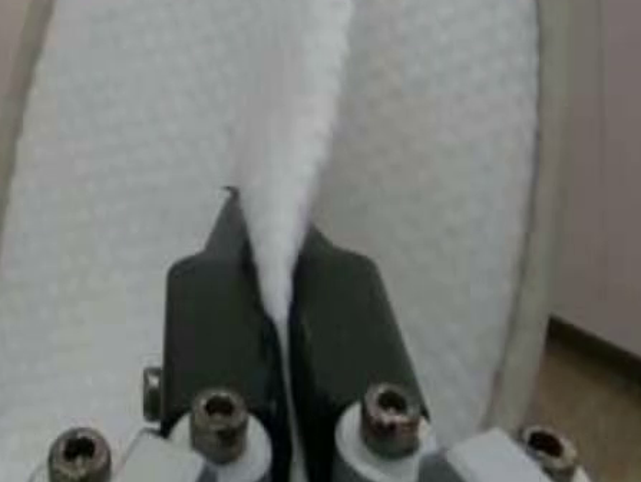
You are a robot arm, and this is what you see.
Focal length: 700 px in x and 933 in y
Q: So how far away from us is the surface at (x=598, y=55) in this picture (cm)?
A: Looks like 88.9 centimetres.
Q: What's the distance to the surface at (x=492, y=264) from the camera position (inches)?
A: About 5.8 inches.
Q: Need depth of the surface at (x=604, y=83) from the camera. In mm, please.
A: I'd estimate 894 millimetres.
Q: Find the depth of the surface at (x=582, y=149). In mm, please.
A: Roughly 930 millimetres from the viewpoint.
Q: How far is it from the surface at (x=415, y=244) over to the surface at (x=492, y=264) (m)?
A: Somewhere around 0.016 metres.
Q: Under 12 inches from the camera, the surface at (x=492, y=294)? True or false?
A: True.
